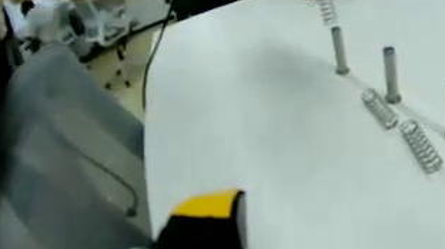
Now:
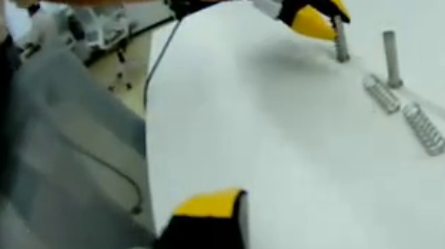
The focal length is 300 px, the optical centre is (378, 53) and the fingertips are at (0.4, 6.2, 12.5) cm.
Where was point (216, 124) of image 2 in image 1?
[214, 129]
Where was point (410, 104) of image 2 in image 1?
[407, 120]
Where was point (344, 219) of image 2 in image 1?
[340, 231]
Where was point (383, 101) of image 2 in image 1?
[381, 116]
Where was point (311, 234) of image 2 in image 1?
[308, 242]
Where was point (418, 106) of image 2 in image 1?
[416, 122]
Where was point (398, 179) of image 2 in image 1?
[394, 195]
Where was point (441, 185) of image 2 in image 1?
[438, 200]
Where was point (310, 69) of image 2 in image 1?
[308, 78]
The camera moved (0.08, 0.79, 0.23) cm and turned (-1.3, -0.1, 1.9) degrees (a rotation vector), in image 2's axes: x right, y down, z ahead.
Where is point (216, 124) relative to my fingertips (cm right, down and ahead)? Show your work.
Same point in image 1: (214, 129)
Lens distortion: too large to triangulate
Estimated depth ≈ 27.1 cm
Right of the camera ≈ -16.8 cm
Down from the camera ≈ 7.4 cm
Offset = (right, down, depth) - fingertips = (-16.8, 7.4, 27.1) - (0.4, 6.2, 12.5) = (-17.2, 1.2, 14.6) cm
Between the fingers? no
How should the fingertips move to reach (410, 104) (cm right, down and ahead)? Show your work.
Same point in image 1: (407, 120)
Lens distortion: small
Corrected for the turn = (407, 120) rotated by (1.3, 0.1, -1.9) degrees = (409, 112)
Shift in y = 112 - 104 = 8 px, too small to triangulate
Estimated depth ≈ 24.6 cm
Right of the camera = (x - centre x) * depth / focal length = (410 - 378) * 24.6 / 300 = 2.6 cm
Down from the camera = (y - centre y) * depth / focal length = (104 - 53) * 24.6 / 300 = 4.2 cm
Offset = (right, down, depth) - fingertips = (2.6, 4.2, 24.6) - (0.4, 6.2, 12.5) = (2.2, -2.0, 12.1) cm
Between the fingers? no
